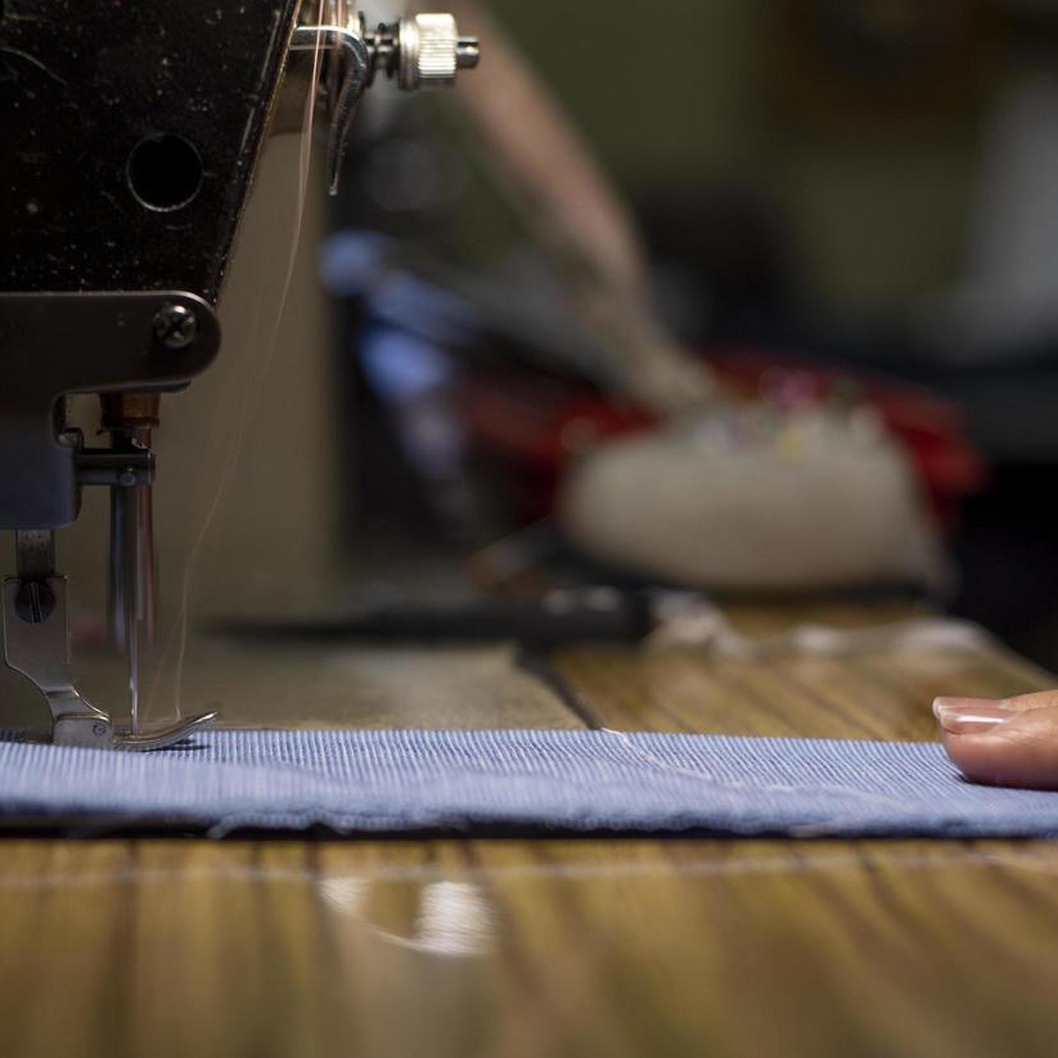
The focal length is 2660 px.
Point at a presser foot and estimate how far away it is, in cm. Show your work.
Position in the image: (54, 671)
Edges: (3, 582), (138, 750)
Apparent size = √((138 - 3)² + (750 - 582)²) = 216 px
Physical size ≈ 3.4 cm
Distance = focal length · physical size / apparent size = 2660 · 3.4 / 216 = 41.9 cm
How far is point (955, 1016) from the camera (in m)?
0.334
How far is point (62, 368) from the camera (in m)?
0.408
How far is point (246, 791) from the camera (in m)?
0.397
